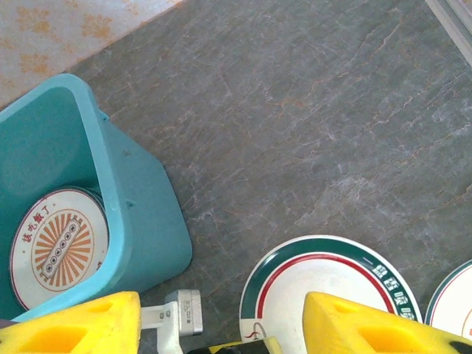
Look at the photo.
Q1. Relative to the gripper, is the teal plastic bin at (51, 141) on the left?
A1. yes

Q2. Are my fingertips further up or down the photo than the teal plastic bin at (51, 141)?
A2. down

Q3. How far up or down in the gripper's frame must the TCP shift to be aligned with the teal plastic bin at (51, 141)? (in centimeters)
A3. down: 4.3 cm

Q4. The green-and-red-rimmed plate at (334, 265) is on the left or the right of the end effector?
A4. right

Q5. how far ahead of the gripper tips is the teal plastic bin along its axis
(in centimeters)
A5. 29.8 cm

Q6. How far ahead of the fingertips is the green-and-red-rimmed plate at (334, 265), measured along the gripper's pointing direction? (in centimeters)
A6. 20.5 cm

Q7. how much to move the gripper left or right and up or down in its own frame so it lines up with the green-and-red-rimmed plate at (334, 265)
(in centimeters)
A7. right: 12.3 cm; down: 15.5 cm

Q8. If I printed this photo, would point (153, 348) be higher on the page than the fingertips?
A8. no

